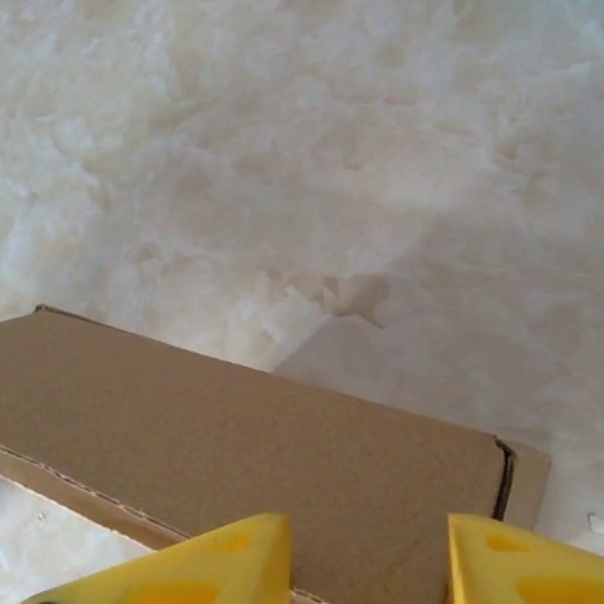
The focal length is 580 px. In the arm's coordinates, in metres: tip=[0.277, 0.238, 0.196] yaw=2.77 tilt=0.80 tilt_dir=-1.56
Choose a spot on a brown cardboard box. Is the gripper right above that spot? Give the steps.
Brown cardboard box: at (155, 439)
Going straight down, the gripper lands at: (409, 533)
Gap right in the image ≈ -0.063 m
Gap up in the image ≈ 0.021 m
Image right, in the arm's axes = (cos(yaw), sin(yaw)) = (cos(2.77), sin(2.77)) = (-0.932, 0.363)
Image up, in the arm's axes = (-sin(yaw), cos(yaw)) = (-0.363, -0.932)
Move = gap right × image right + gap up × image up = -0.063 × (-0.932, 0.363) + 0.021 × (-0.363, -0.932) = (0.051, -0.042) m
Goal = tip + move = (0.277, 0.238) + (0.051, -0.042) = (0.328, 0.196) m
Distance to move = √(0.051² + (-0.042)²) = 0.066 m
Lined up (within 0.02 m)? 0.066 ≥ 0.02, so no
